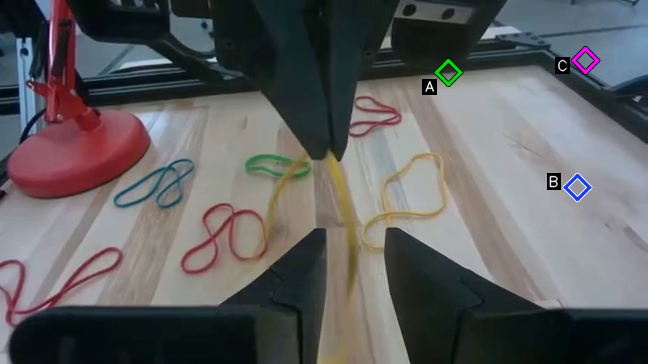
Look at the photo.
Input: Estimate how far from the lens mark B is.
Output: 31.0 cm
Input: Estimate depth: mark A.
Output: 51.1 cm
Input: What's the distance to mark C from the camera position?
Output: 235.6 cm
